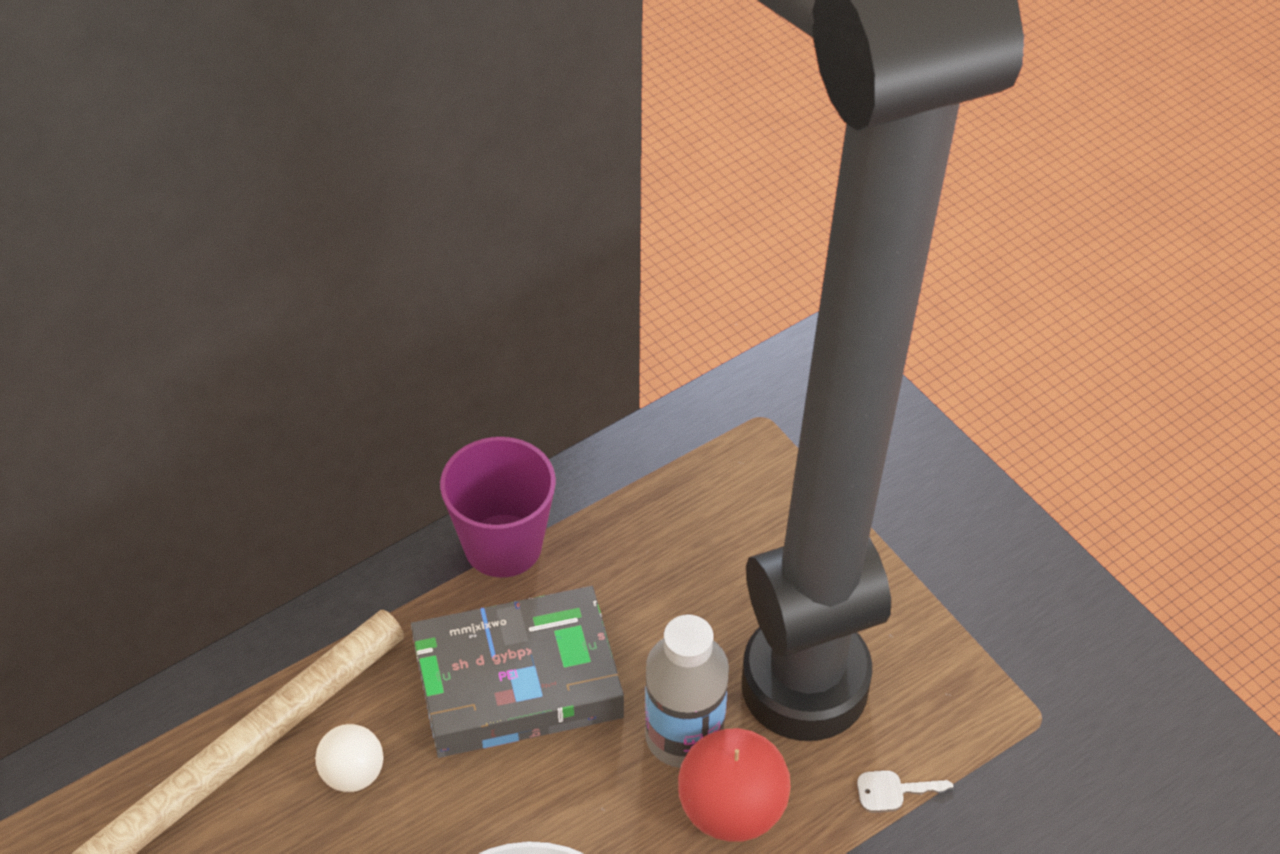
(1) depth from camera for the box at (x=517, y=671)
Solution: The camera is 4.3 ft from the box at (x=517, y=671).
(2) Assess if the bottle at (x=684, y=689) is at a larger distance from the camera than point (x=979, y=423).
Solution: No.
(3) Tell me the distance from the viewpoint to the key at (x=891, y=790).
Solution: Depth: 4.2 ft.
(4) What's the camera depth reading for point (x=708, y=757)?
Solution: That's 4.0 ft.
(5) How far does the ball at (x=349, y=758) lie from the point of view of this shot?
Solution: About 4.1 ft.
